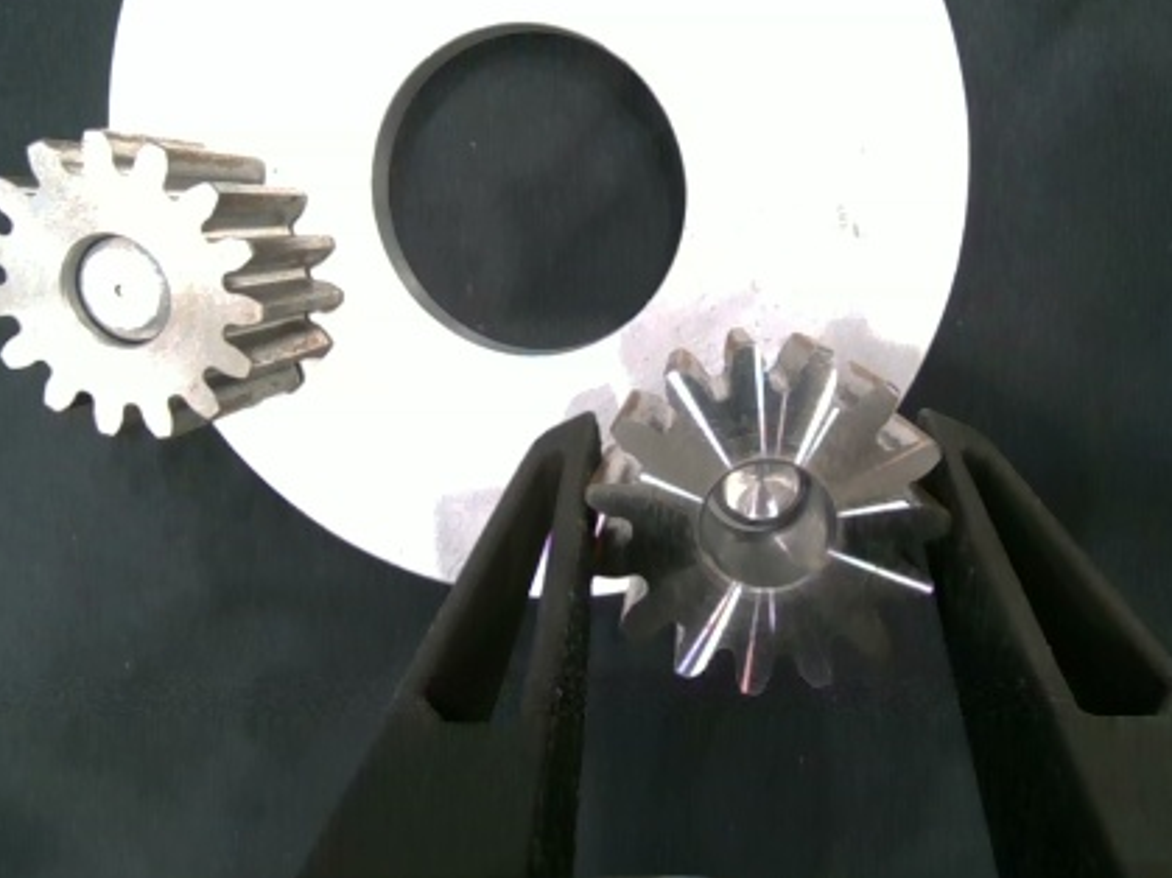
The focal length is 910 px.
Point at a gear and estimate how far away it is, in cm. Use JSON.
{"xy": [163, 292], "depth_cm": 12.5}
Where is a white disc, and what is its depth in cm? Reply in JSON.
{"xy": [798, 68], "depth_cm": 13.7}
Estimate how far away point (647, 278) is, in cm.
15.4
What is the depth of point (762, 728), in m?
0.176
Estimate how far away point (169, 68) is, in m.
0.144
